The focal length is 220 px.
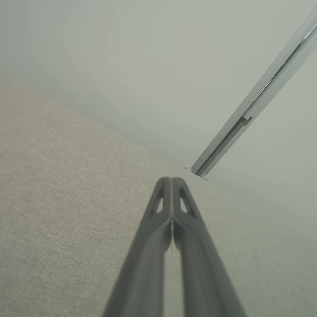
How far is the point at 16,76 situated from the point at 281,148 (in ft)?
2.793

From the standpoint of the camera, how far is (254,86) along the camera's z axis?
644 millimetres

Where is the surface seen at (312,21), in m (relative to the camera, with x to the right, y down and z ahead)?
(0.404, -0.360, 0.552)

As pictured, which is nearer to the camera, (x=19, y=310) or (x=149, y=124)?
(x=19, y=310)

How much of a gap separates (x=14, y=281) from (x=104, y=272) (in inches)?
2.72

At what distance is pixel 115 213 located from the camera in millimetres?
263

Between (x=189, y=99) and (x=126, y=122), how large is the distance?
0.686 feet

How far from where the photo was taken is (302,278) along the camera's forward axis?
360 mm

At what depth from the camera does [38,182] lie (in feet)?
0.808

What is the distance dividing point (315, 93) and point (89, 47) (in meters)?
0.670

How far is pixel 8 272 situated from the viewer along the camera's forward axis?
16.9 cm

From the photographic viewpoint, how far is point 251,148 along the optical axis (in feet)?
2.426

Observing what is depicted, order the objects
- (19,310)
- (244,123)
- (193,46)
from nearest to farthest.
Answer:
(19,310)
(193,46)
(244,123)

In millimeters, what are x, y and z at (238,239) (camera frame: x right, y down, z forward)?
(130, 132, 346)

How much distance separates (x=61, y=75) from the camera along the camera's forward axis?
0.655 metres

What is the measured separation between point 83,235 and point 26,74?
61.6 centimetres

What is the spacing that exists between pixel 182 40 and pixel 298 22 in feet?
1.017

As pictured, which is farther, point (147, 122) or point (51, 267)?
point (147, 122)

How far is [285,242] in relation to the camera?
433mm

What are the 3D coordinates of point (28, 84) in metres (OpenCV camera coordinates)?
(-0.375, -0.213, 0.672)

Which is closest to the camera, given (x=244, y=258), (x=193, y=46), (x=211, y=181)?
(x=244, y=258)

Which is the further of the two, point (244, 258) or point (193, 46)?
point (193, 46)

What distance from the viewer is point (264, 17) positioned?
1.843 feet
